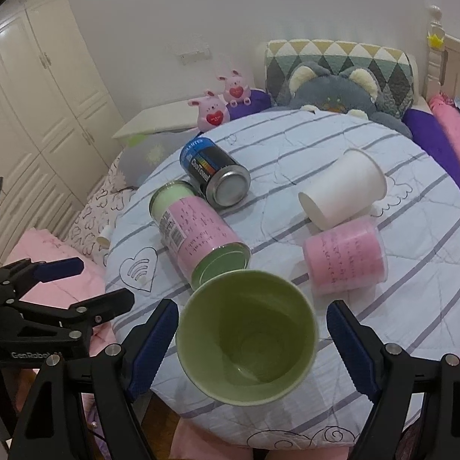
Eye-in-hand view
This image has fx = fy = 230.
Test: the dark can seen at (225, 181) width greater than 10 cm? True or false?
false
how far away is the pink cup seen at (345, 257) from the dark can seen at (225, 181)
I need it in cm.
16.7 cm
